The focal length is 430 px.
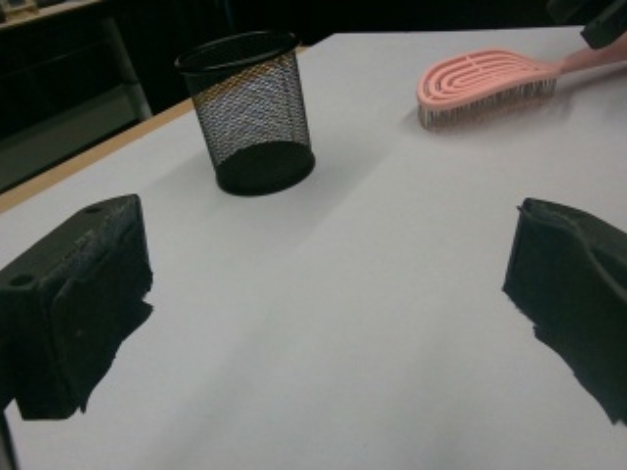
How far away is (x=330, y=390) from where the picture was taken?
0.184 meters

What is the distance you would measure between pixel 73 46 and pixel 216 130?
67.75 inches

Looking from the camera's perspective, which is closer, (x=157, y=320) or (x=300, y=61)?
(x=157, y=320)

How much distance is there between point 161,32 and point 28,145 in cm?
100.3

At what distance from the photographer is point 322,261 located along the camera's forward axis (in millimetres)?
255

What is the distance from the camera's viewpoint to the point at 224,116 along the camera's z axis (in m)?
0.293

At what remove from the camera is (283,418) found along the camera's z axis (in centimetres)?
17.6

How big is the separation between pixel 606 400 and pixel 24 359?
99 mm

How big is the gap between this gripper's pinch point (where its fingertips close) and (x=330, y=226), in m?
0.171

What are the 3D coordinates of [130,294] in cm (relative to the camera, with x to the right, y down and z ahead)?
(-4.1, 1.3, 9.3)

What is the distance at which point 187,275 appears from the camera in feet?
0.864

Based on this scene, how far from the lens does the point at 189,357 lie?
0.686 feet

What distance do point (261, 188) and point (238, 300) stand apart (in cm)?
11.3

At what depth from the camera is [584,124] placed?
13.56 inches

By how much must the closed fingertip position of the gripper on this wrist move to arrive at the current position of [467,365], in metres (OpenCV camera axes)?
(0.060, 0.054, 0.073)

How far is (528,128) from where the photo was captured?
353 mm

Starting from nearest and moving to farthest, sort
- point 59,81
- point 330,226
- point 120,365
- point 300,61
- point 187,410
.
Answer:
point 187,410 → point 120,365 → point 330,226 → point 300,61 → point 59,81

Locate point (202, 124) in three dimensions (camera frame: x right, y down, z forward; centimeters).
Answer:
(-8.2, -8.1, 31.0)

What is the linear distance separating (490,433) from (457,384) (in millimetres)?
23

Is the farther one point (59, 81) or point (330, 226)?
point (59, 81)

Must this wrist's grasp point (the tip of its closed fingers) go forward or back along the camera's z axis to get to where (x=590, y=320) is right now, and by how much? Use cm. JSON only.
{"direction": "back", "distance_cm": 3.7}

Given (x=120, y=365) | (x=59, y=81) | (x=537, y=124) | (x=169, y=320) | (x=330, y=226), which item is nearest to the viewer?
(x=120, y=365)

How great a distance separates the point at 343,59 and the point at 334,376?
1.670 feet

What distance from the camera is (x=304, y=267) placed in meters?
0.253

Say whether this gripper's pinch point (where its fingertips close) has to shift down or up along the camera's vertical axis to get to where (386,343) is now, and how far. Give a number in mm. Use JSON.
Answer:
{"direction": "down", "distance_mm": 49}

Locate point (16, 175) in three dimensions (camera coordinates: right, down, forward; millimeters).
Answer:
(-1118, -225, 1549)
